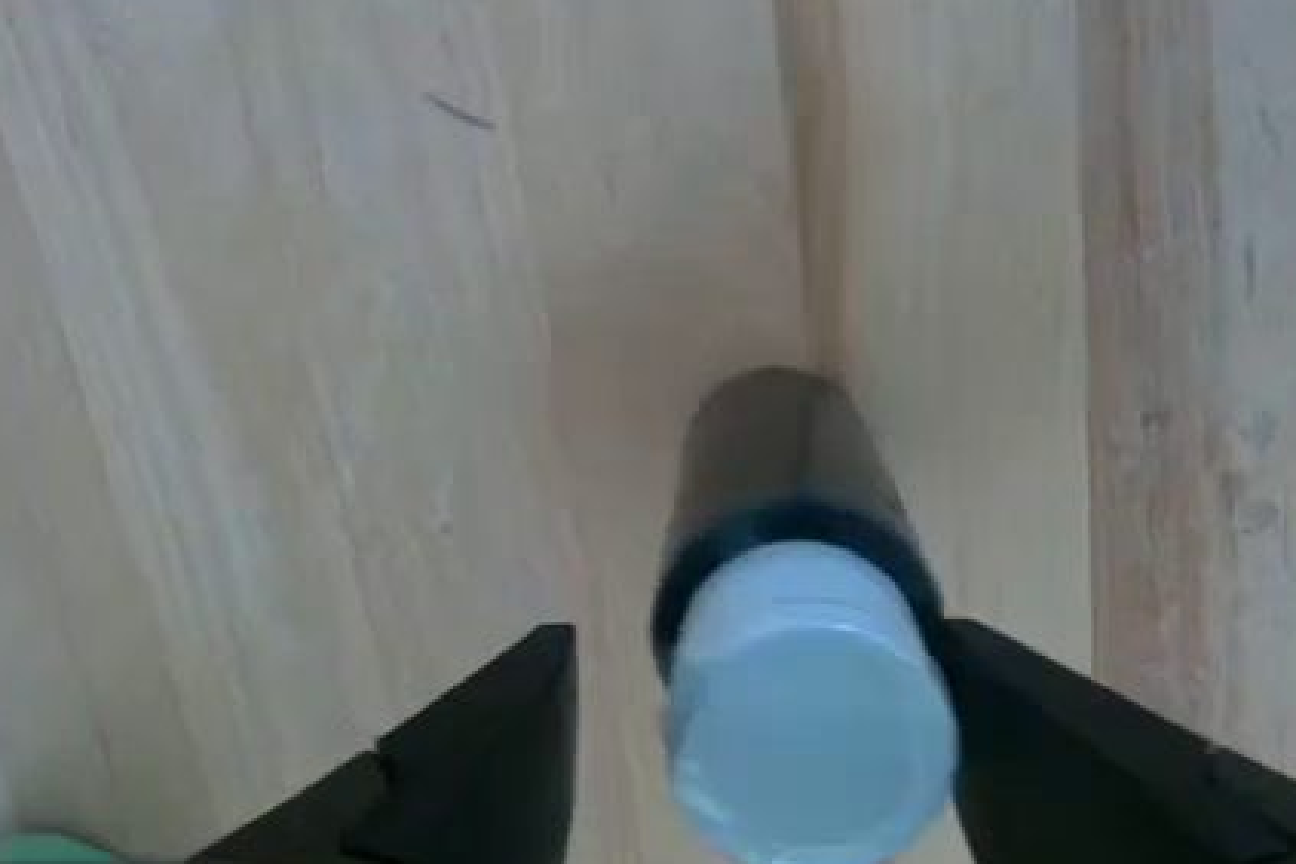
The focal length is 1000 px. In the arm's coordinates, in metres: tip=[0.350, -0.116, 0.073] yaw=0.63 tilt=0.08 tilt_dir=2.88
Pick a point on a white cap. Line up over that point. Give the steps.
White cap: at (810, 718)
Where the gripper would land: (749, 654)
Offset right in the image: about 0.005 m
Offset up in the image: about 0.005 m, after correcting for the viewing angle (in raw pixels, the point is below the landing spot)
Image right, in the arm's axes = (cos(yaw), sin(yaw)) = (cos(0.63), sin(0.63)) = (0.808, 0.589)
Image up, in the arm's axes = (-sin(yaw), cos(yaw)) = (-0.589, 0.808)
Move = offset right * image right + offset up * image up = 0.005 * (0.808, 0.589) + 0.005 * (-0.589, 0.808) = (0.001, 0.007) m
Target = tip + move = (0.350, -0.116) + (0.001, 0.007) = (0.351, -0.109) m
Length of the move = sqrt(0.001^2 + 0.007^2) = 0.007 m
Lined up before the move (within 0.02 m)? 0.007 < 0.02, so yes
